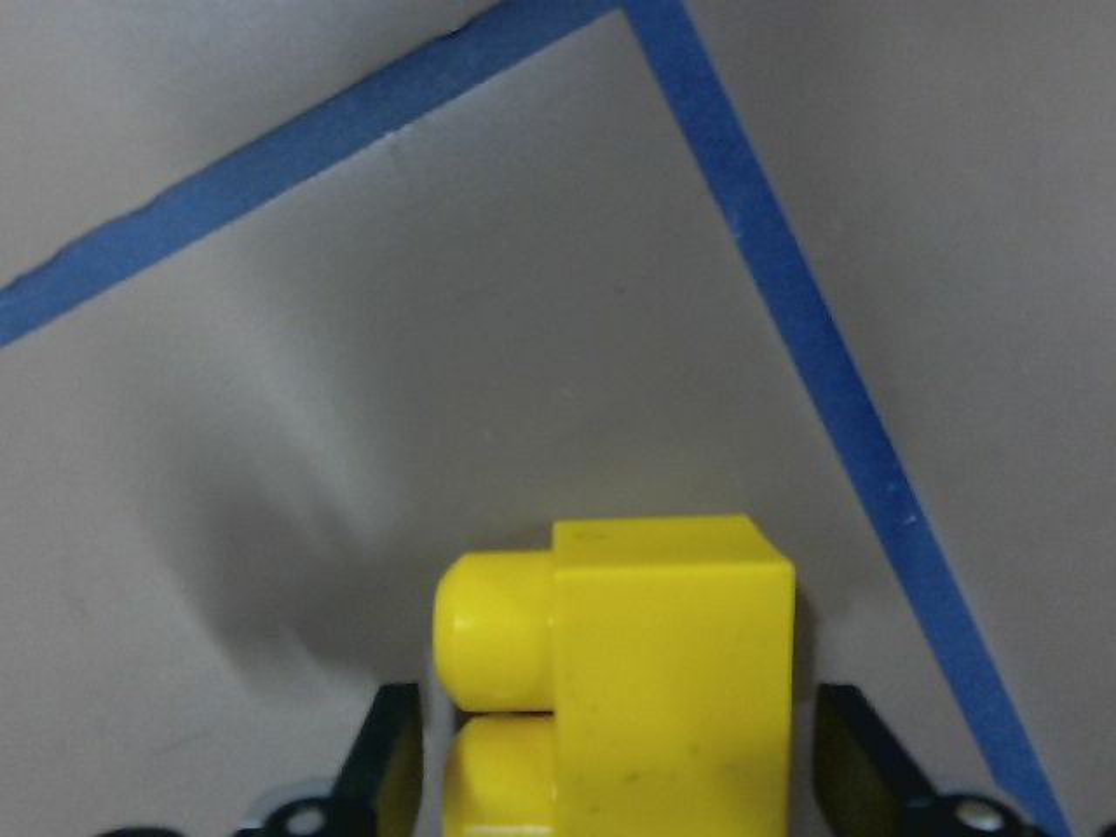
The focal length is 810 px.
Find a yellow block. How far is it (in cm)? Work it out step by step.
Position in the image: (646, 632)
Edges: (442, 676), (789, 676)
Size in pixels = 789 - 442 = 347 px
True size ≈ 5.6 cm
Depth = focal length × true size / size in pixels = 810 × 5.6 / 347 = 13.1 cm
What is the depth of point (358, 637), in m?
0.159
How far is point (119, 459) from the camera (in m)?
0.153
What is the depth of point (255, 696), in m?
0.161
